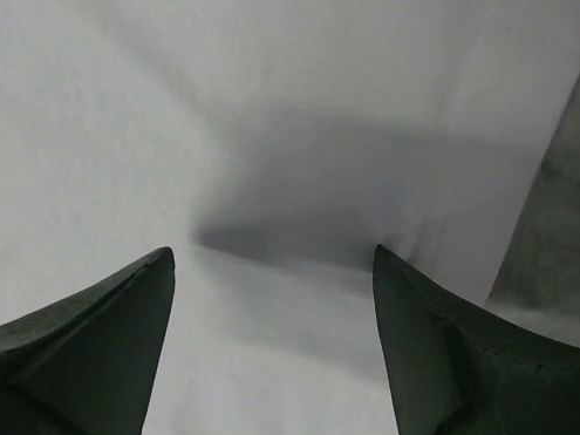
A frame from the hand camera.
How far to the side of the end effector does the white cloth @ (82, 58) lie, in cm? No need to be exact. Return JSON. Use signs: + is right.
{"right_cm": -6}
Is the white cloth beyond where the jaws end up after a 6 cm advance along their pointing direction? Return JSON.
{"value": false}
